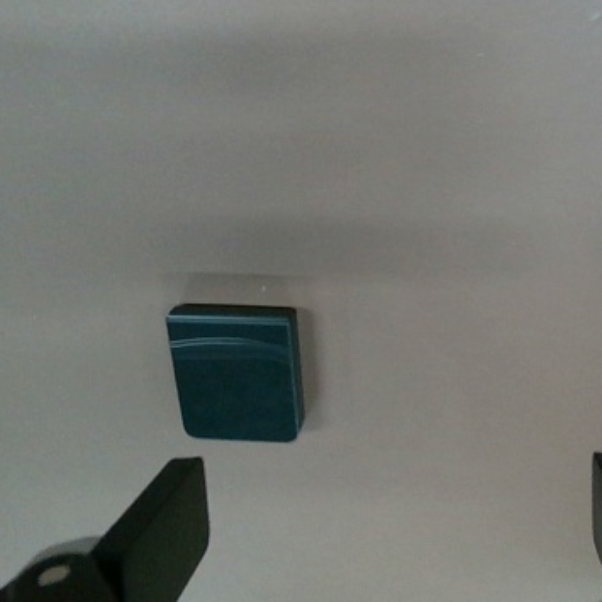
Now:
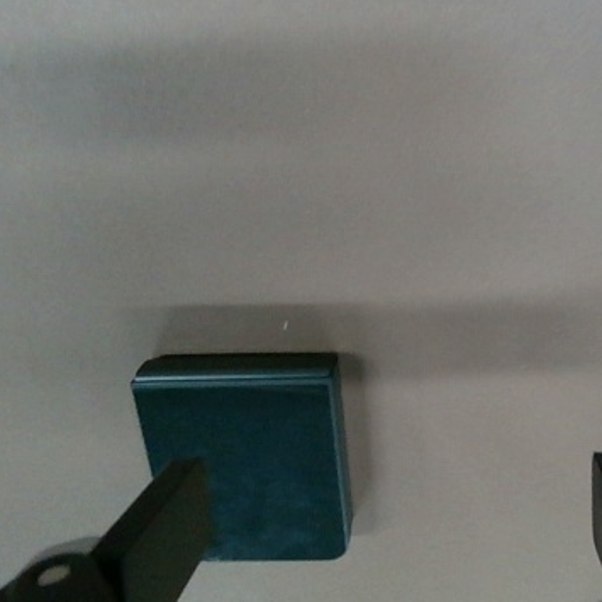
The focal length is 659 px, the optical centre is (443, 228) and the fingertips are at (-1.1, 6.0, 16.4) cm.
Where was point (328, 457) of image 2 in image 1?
[287, 373]
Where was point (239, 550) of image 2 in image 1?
[223, 431]
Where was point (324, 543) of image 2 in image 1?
[283, 431]
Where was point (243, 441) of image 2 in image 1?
[234, 358]
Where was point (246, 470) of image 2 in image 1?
[234, 378]
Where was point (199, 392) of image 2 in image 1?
[209, 323]
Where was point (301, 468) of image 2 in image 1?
[269, 379]
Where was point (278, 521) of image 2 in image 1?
[252, 413]
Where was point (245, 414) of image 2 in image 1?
[235, 341]
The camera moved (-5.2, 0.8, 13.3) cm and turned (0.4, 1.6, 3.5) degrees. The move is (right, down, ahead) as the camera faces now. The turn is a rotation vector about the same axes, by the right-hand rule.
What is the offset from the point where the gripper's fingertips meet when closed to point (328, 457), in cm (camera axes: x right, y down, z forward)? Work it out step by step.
Same point in image 1: (287, 373)
Lens distortion: small
Corrected for the turn = (287, 373) rotated by (-0.4, -1.6, -3.5) degrees = (277, 389)
Parallax in y = 389 - 457 = -68 px
Pixels from centre = 389 - 228 = 161 px
Depth = (focal length × move down - pixels from centre × move ahead) / parallax = (659 × 0.8 - 161 × 13.3) / (-68) = (527.2 - 2141.3) / (-68) = -1614.1 / (-68) = 23.7 cm
Right of the camera = (x - centre x) × depth / focal length = (328 - 443) × 23.7 / 659 = -4.1 cm
Down from the camera = (y - centre y) × depth / focal length = (457 - 228) × 23.7 / 659 = 8.2 cm
From the fingertips = (right, down, depth) - fingertips = (-4.1, 8.2, 23.7) - (-1.1, 6.0, 16.4) = (-3.0, 2.2, 7.3) cm
Between the fingers? no
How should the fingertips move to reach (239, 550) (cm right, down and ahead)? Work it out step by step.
Same point in image 1: (223, 431)
Lens distortion: small
Corrected for the turn = (223, 431) rotated by (-0.4, -1.6, -3.5) degrees = (215, 452)
Parallax in y = 452 - 550 = -98 px
Pixels from centre = 452 - 228 = 224 px
Depth = (focal length × move down - pixels from centre × move ahead) / parallax = (659 × 0.8 - 224 × 13.3) / (-98) = (527.2 - 2979.2) / (-98) = -2452 / (-98) = 25.0 cm
Right of the camera ≈ -7.8 cm
Down from the camera ≈ 12.4 cm
From the fingertips = (right, down, depth) - fingertips = (-7.8, 12.4, 25.0) - (-1.1, 6.0, 16.4) = (-6.7, 6.4, 8.6) cm
Between the fingers? no
